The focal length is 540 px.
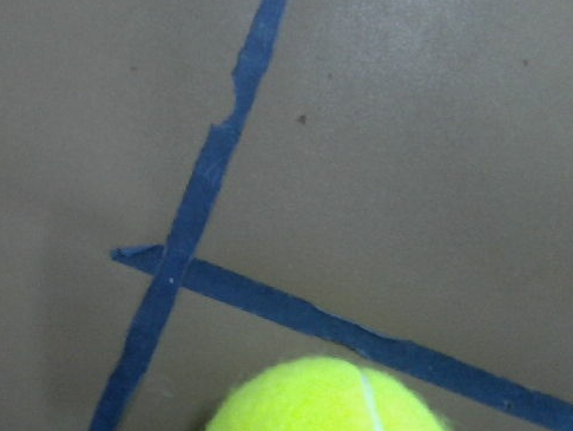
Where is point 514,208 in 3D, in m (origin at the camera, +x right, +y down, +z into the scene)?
(0.072, -0.002, 0.176)

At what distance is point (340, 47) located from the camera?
0.172 m

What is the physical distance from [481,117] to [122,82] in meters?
0.114

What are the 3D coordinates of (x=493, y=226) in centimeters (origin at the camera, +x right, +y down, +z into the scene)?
(6.5, 0.3, 17.5)

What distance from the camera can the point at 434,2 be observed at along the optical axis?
17.4cm

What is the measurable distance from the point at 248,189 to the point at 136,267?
4.2 centimetres

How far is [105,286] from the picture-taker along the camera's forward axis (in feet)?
0.542

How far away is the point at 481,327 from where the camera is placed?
0.175m

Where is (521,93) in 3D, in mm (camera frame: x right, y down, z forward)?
(75, -39, 176)

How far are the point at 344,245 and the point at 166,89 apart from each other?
74mm

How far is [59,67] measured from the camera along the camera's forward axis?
16.5 cm

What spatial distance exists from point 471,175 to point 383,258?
0.038 m

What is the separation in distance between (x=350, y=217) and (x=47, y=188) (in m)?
0.094

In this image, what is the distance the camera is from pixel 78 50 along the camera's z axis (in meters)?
0.165

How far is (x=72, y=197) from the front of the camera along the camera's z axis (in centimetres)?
16.4

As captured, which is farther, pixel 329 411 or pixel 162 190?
pixel 162 190

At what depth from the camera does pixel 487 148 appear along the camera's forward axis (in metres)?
0.175

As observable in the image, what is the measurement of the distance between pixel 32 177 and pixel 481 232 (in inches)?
5.54

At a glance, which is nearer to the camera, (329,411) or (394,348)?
(329,411)

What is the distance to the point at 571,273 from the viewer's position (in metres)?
0.177

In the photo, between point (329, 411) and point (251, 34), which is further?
point (251, 34)
